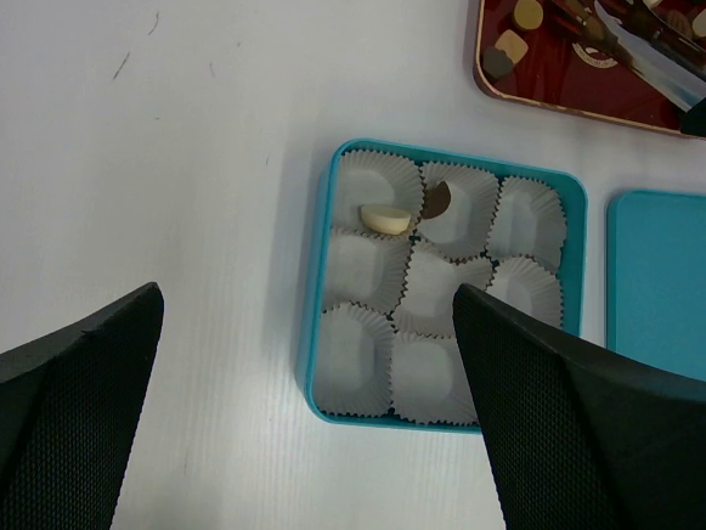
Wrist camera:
Suppose the picture is shown in a mirror. Does the teal lid at (655,229) then appear on the right? Answer in JSON. Answer: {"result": "no"}
Would panning the wrist camera slightly right bring the teal lid at (655,229) nearer the image centre? Answer in JSON. Answer: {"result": "yes"}
